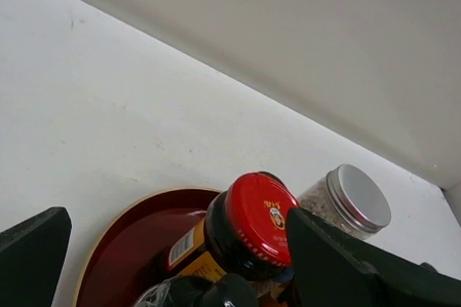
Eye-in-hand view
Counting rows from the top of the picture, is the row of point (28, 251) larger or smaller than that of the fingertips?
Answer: larger
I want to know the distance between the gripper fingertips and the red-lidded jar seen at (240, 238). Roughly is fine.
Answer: ~10 cm
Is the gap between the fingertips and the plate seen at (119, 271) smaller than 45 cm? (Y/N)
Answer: Y
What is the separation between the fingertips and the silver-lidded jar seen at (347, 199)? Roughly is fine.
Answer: ~19 cm
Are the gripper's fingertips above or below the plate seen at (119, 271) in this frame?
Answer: above
